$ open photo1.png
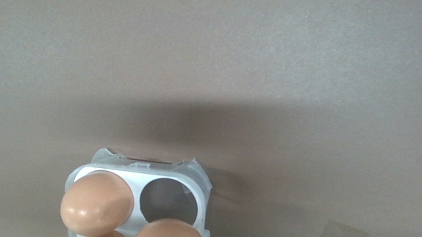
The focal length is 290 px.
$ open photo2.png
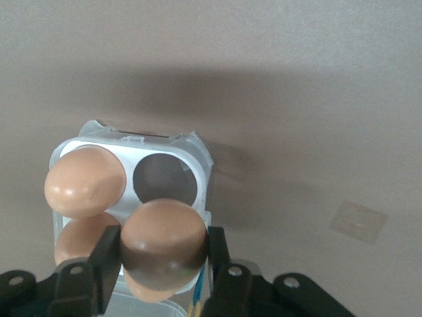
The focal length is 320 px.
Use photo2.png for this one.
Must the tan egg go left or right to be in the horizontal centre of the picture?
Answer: right
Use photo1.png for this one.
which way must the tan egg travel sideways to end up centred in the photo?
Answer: right
